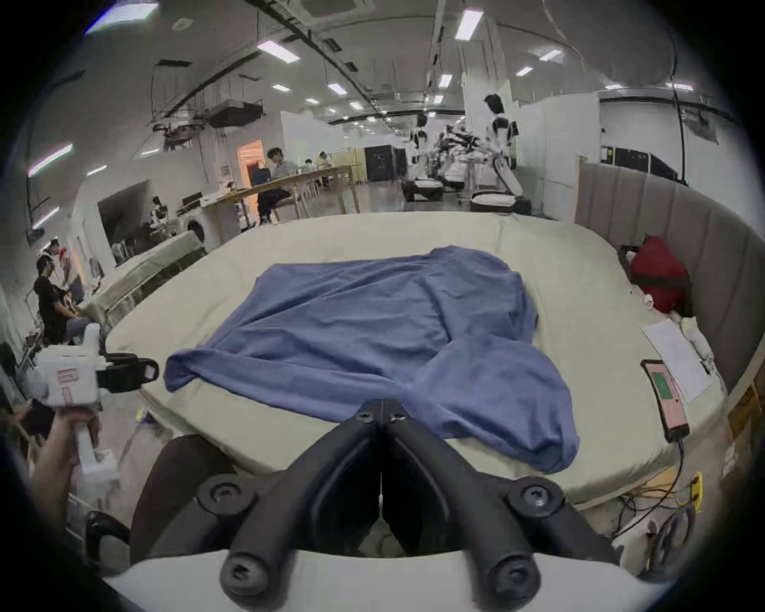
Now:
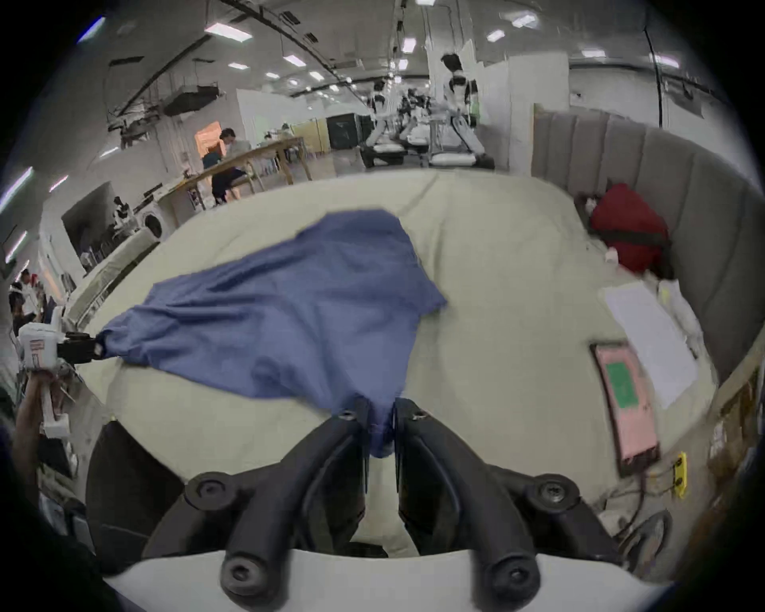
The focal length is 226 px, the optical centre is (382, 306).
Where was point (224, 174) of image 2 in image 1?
[271, 193]
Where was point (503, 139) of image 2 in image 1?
[538, 181]
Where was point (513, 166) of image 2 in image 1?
[548, 209]
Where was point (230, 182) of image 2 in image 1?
[275, 201]
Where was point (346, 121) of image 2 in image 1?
[383, 153]
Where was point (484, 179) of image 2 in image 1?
[542, 228]
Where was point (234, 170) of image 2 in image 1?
[280, 190]
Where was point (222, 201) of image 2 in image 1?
[267, 219]
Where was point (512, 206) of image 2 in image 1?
[571, 255]
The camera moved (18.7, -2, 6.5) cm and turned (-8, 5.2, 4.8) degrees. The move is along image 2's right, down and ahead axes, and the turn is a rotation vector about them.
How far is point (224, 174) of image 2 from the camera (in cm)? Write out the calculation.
Match in image 1: (271, 193)
Lens distortion: too large to triangulate
Depth by eye ≈ 218.4 cm
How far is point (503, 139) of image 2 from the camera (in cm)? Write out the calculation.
Match in image 1: (538, 181)
Lens distortion: too large to triangulate
Depth by eye ≈ 224.0 cm
